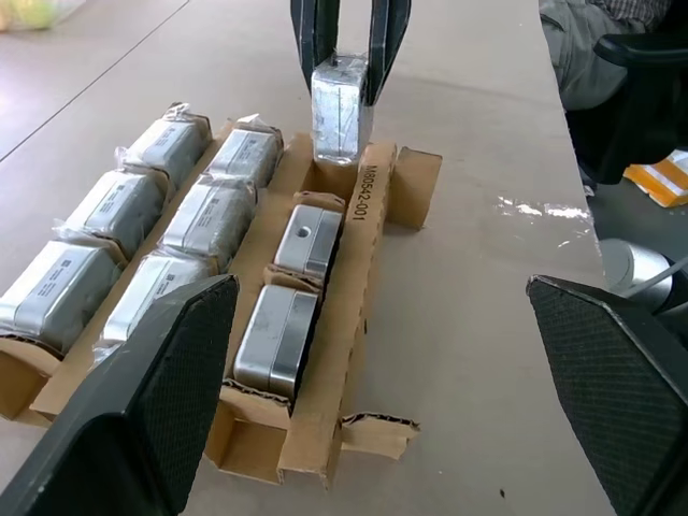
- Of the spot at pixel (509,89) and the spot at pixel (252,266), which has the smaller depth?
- the spot at pixel (252,266)
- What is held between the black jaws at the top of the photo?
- A silver block in clear plastic
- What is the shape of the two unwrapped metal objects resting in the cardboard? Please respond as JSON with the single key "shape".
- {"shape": "rectangular with rounded corners"}
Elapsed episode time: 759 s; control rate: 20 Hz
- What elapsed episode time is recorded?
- 759 s
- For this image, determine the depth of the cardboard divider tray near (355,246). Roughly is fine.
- around 188 mm
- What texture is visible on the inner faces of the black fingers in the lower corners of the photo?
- A fine mesh-like texture
